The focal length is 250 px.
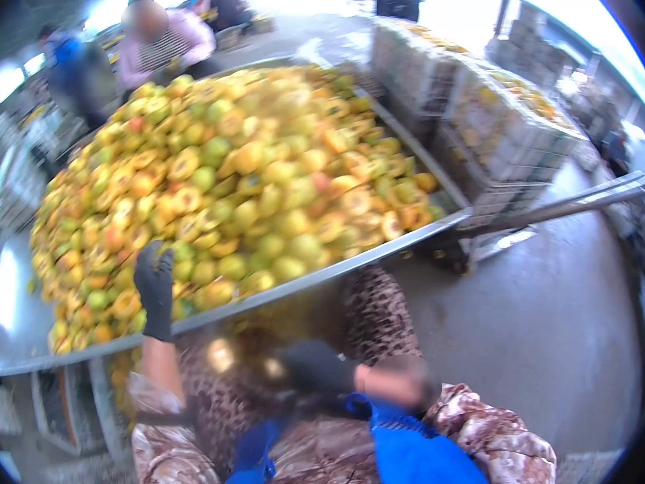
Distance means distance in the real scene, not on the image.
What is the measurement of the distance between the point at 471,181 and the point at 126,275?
1.06 m

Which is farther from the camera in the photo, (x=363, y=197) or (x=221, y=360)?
(x=363, y=197)

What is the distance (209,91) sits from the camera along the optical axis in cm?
48.6

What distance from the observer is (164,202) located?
467mm

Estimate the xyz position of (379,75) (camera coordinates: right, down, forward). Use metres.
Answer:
(0.289, -0.800, 0.977)

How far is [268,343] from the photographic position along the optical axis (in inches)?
25.99

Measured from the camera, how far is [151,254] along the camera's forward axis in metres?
0.35

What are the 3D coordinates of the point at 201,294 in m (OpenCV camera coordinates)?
(-0.241, 0.106, 0.444)

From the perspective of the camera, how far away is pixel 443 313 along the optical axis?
89.1cm

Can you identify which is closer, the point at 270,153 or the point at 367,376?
the point at 367,376

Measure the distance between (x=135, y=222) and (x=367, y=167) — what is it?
1.800ft

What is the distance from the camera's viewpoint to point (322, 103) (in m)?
0.63

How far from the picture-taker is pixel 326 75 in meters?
0.78

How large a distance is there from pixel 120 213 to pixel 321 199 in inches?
18.54

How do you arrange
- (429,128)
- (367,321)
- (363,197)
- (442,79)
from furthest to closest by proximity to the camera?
(429,128) > (442,79) > (363,197) > (367,321)

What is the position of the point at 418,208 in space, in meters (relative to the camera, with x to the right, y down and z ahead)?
(0.228, -0.079, 0.556)

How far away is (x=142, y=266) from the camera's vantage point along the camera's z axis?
330 mm

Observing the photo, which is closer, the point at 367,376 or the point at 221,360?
the point at 221,360

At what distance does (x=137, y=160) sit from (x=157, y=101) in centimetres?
18.9

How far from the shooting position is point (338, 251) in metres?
0.49

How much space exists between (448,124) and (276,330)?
90.7cm

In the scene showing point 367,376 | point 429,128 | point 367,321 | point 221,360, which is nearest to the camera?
point 221,360

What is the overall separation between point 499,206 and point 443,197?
0.29 m
